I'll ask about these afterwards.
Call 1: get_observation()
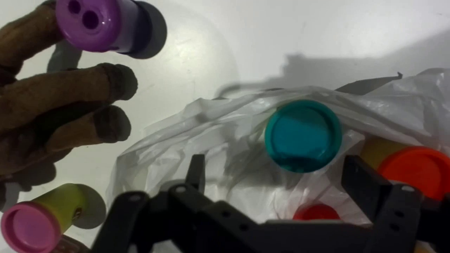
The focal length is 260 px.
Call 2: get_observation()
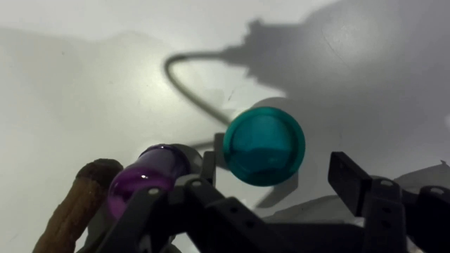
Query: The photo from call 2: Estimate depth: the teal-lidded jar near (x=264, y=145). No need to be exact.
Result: about 6 inches
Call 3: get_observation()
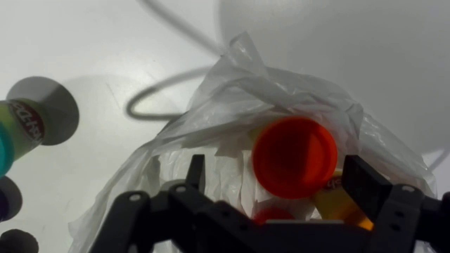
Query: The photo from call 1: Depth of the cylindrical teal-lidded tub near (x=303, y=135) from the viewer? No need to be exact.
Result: about 7 inches
